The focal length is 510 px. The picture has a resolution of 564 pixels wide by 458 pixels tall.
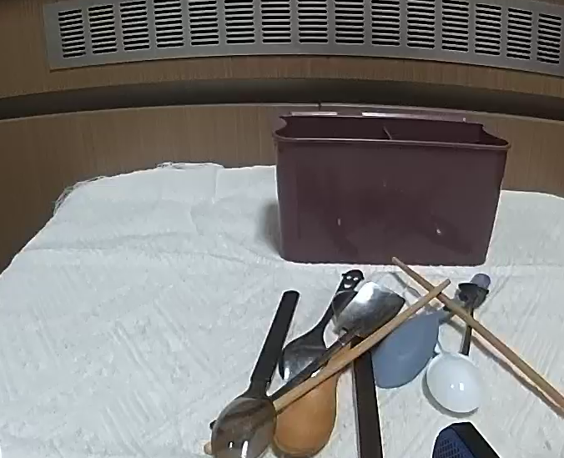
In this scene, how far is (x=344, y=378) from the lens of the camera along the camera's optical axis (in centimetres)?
29.1

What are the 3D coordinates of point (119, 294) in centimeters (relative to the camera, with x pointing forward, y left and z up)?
(36.8, 12.1, -4.8)

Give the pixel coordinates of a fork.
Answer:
(309, 345)

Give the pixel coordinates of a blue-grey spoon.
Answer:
[409,354]

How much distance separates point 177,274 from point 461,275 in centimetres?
22.6

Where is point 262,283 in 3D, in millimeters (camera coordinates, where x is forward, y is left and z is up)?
(383, 14, -40)

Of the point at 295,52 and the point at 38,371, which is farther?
the point at 295,52

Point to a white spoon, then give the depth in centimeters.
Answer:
(455, 383), 26.8 centimeters

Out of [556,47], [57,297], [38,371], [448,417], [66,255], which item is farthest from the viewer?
[556,47]

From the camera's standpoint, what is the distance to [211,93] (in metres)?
0.538

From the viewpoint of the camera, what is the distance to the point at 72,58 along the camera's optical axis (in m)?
0.512

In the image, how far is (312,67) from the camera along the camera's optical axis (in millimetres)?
510

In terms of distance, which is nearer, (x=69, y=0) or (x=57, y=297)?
(x=57, y=297)

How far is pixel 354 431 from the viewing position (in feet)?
0.828

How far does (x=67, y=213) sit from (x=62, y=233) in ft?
0.159

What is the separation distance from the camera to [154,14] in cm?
49.1

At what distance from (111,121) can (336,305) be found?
0.348 metres

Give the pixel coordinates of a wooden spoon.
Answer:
(306, 420)

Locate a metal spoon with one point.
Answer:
(246, 433)

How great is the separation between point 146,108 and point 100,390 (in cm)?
35.3

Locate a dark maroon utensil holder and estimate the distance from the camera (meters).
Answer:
(390,199), 0.383 meters

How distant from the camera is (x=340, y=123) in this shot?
432 mm

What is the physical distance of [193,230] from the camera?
458mm
